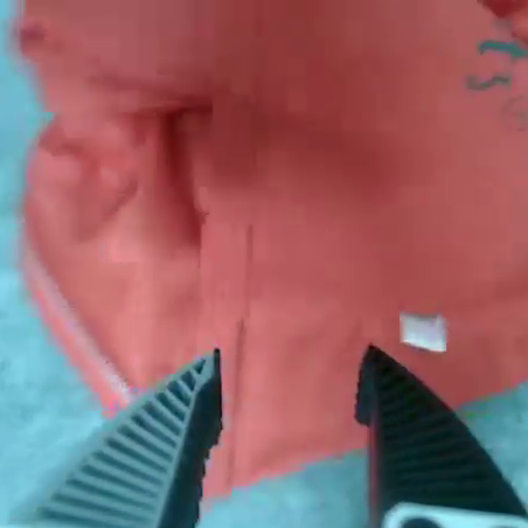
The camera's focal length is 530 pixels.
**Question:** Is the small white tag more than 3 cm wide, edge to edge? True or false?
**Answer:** false

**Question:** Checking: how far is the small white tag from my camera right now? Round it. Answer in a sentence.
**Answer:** It's about 19 cm away.

